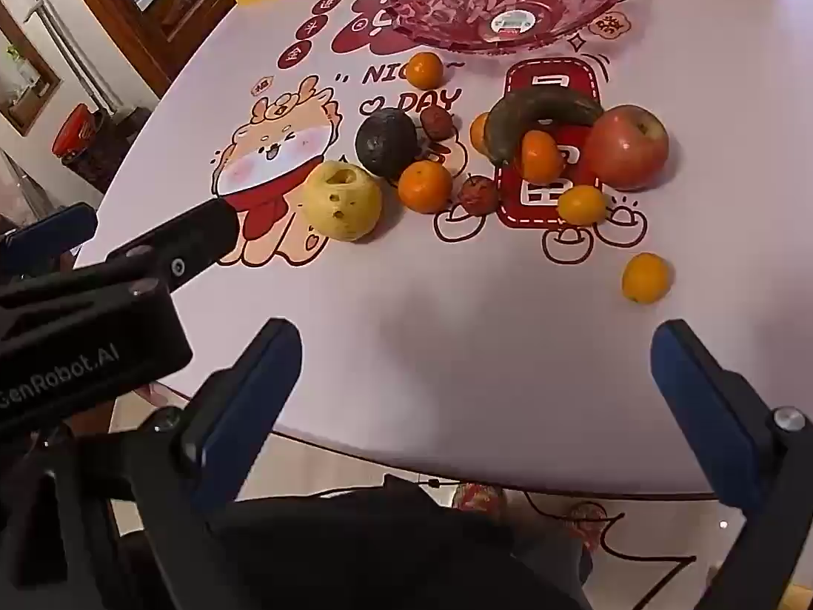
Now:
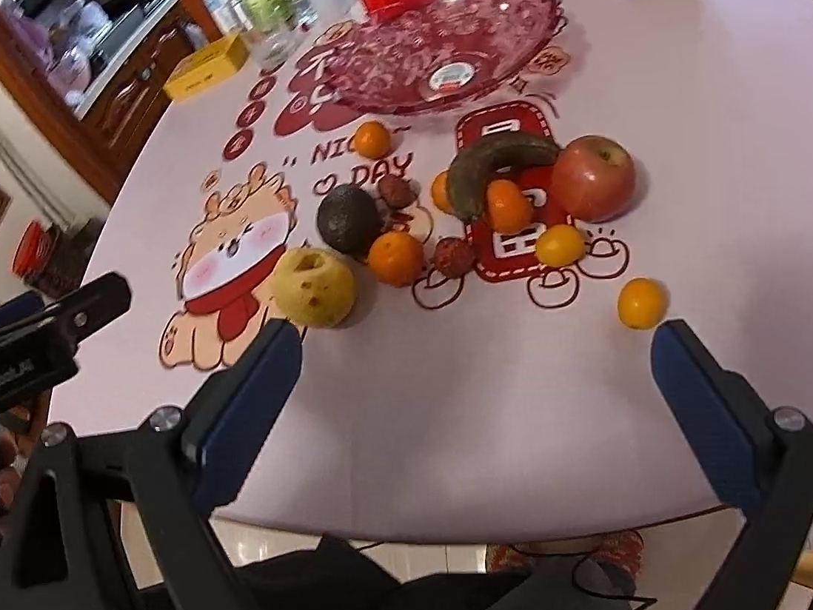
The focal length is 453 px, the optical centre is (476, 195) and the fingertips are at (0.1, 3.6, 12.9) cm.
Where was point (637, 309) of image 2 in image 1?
[641, 283]
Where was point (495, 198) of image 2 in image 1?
[529, 147]
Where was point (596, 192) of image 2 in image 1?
[627, 161]
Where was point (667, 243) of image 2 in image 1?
[687, 226]
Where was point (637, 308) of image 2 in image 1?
[641, 282]
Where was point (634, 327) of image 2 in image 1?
[634, 300]
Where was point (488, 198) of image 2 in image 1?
[523, 146]
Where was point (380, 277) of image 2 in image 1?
[406, 202]
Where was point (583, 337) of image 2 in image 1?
[586, 297]
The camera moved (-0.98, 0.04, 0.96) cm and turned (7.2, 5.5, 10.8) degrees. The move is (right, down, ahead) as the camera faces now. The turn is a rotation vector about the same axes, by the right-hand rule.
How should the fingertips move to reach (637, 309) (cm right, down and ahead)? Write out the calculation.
In image 1: (641, 283)
Lens distortion: small
With the camera's turn undone = (641, 283) rotated by (-7.2, -5.5, -10.8) degrees = (616, 311)
Shift in x = 616 - 637 = -21 px
Pixels from centre = 616 - 476 = 140 px
Depth = (focal length * move right - pixels from centre * move ahead) / shift = (453 * (-0.98) - 140 * 0.96) / (-21) = (-443.94 - 134.4) / (-21) = -578.34 / (-21) = 27.5 cm
Right of the camera ~ 10.4 cm
Down from the camera ~ 7.4 cm
From the fingertips = (right, down, depth) - fingertips = (10.4, 7.4, 27.5) - (0.1, 3.6, 12.9) = (10.3, 3.8, 14.6) cm
Between the fingers? no
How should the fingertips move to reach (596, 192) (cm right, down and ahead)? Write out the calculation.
In image 1: (627, 161)
Lens distortion: too large to triangulate
Estimated depth ~ 32.2 cm
Right of the camera ~ 8.7 cm
Down from the camera ~ -0.2 cm
From the fingertips = (right, down, depth) - fingertips = (8.7, -0.2, 32.2) - (0.1, 3.6, 12.9) = (8.6, -3.8, 19.3) cm
Between the fingers? no
